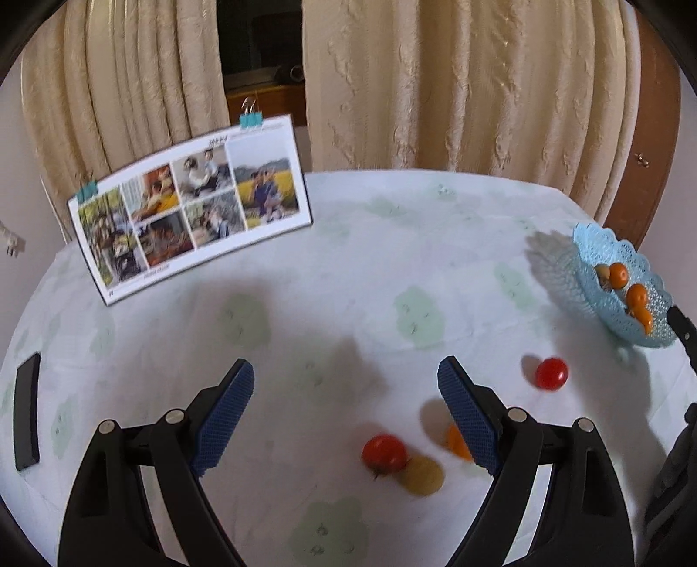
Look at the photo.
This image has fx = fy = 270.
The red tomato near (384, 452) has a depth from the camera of 130 millimeters.
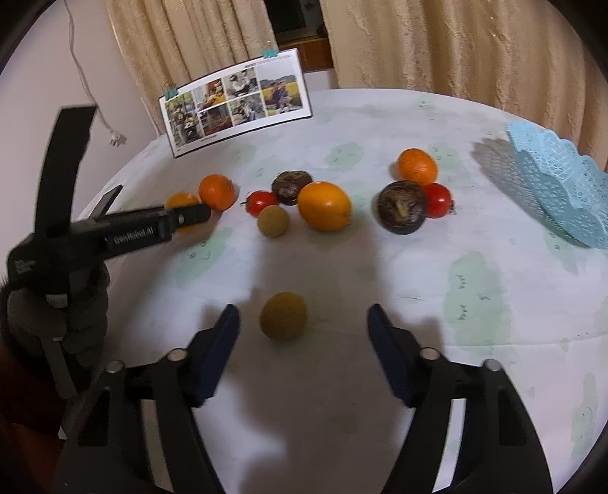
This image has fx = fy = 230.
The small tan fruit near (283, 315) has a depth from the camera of 122 millimeters.
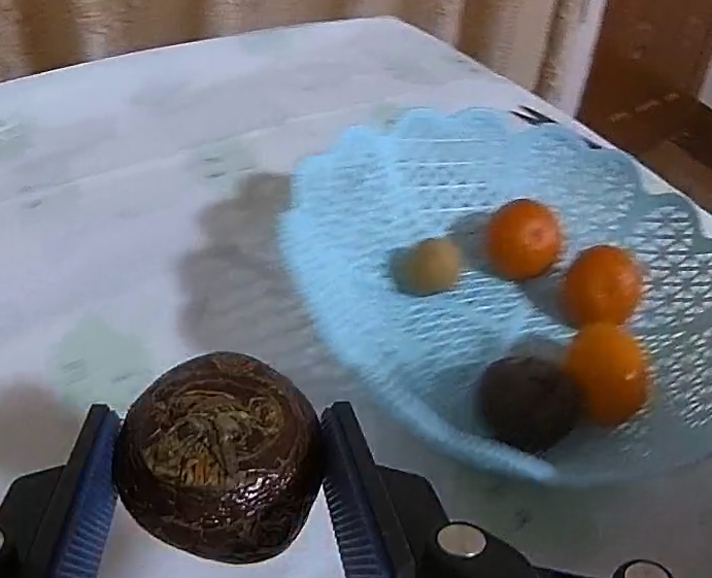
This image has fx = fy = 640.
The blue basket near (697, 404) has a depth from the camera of 234 millimeters.
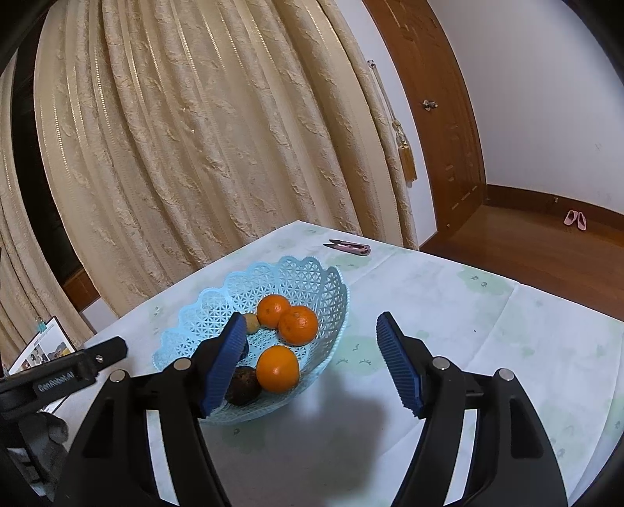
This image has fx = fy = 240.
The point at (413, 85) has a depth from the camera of 1061 millimeters.
